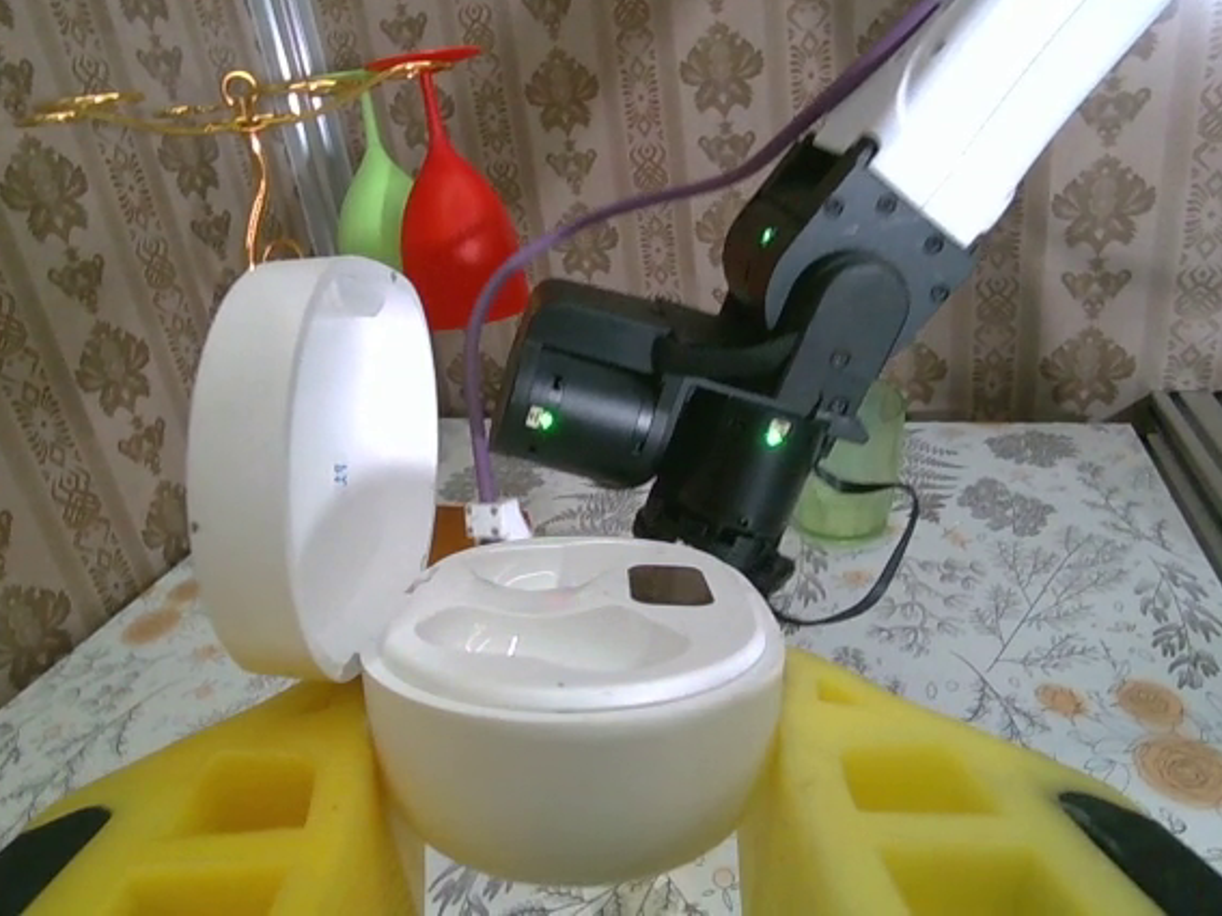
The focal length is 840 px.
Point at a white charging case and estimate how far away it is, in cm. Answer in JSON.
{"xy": [580, 710], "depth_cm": 6.2}
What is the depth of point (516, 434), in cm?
30.3
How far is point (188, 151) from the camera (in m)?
0.704
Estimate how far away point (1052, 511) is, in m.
0.553
